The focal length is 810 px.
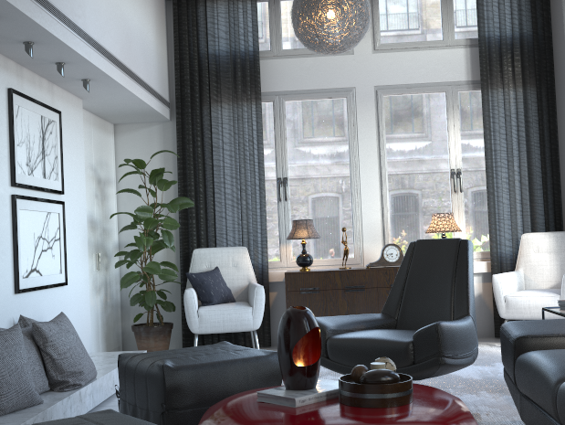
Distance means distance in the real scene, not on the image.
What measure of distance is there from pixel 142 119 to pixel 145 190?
0.60 metres

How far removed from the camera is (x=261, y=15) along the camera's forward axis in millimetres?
6747

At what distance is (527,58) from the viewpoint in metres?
6.44

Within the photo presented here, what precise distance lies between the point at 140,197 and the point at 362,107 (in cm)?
199

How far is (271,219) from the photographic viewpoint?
263 inches

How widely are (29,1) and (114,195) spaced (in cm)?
321

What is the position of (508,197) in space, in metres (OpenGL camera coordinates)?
(1.81, 0.12, -6.43)

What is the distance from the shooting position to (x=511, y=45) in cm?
649

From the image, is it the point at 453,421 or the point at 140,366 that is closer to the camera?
the point at 453,421

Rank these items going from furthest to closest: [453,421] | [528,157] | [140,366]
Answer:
[528,157] > [140,366] > [453,421]

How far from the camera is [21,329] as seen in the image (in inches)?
160

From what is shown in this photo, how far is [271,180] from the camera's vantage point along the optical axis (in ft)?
22.0

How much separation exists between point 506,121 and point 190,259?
2.77 meters

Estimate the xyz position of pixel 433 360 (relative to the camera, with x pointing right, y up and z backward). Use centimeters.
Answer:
(68, -66, -363)

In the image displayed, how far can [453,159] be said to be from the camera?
658 centimetres

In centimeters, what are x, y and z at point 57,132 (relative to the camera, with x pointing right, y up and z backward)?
(-139, 50, -502)

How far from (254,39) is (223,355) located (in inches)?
147

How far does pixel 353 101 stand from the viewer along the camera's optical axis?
6.66 metres

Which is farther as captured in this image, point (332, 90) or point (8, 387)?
point (332, 90)

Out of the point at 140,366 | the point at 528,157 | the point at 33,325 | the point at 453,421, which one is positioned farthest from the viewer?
the point at 528,157

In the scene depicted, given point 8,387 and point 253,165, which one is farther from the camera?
point 253,165

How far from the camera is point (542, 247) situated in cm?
621

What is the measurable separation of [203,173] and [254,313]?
135 cm
